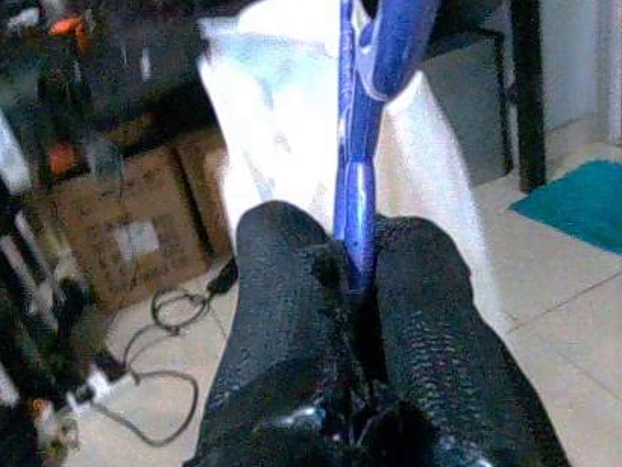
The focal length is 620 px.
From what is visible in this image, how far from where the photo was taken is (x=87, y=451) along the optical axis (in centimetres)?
123.3

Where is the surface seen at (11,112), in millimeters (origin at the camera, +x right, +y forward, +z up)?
(-121, 239, 49)

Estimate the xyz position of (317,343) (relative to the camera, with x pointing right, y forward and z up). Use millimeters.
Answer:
(1, 66, -12)

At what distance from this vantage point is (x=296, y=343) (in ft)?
0.217

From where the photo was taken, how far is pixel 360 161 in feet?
0.307

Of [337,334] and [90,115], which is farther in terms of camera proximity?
[90,115]

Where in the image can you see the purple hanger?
(387, 23)

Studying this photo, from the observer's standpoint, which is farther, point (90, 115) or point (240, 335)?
point (90, 115)

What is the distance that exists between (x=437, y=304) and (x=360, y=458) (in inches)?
0.78

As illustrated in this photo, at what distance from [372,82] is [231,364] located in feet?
0.126

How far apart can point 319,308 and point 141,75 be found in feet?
0.678

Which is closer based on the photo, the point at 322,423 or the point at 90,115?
the point at 322,423

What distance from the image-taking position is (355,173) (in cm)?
9.4

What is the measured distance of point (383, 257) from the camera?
0.084m

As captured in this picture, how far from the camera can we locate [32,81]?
24.1 cm

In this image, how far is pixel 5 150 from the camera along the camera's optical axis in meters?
0.241

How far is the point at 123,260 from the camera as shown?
1534mm
